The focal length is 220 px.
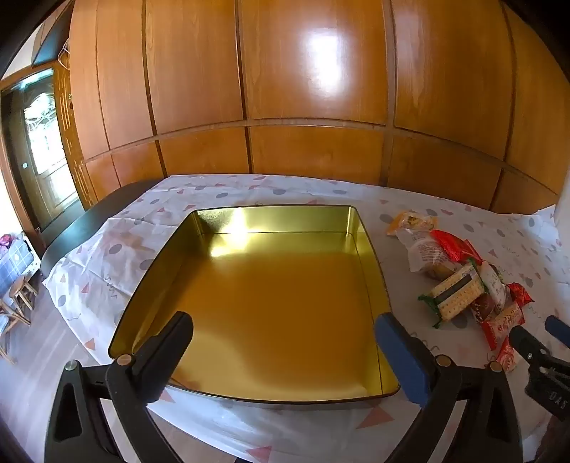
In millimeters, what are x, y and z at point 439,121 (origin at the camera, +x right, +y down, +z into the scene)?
(390, -316, 372)

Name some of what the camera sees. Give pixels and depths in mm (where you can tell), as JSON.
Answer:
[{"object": "wood panelling", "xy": [324, 64], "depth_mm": 381}, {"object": "doorway", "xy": [43, 142]}]

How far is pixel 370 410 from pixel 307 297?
0.506 ft

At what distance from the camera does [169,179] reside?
66.6cm

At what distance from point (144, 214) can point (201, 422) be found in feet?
1.604

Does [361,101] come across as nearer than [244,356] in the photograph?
No

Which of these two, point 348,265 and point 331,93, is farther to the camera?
point 331,93

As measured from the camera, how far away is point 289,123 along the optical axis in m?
0.513

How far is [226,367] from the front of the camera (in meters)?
0.198

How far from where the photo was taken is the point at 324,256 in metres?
0.317

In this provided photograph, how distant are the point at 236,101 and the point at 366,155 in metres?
0.385

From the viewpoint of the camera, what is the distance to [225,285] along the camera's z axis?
0.940ft

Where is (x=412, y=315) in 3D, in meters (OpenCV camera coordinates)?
(0.158, 0.083, 0.226)

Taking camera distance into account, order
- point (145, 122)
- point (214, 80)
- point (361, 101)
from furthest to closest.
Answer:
point (145, 122) → point (214, 80) → point (361, 101)

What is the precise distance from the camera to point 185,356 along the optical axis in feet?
0.673

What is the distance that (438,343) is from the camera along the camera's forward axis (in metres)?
0.189

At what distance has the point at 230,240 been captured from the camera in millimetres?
362

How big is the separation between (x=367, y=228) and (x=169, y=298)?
341mm
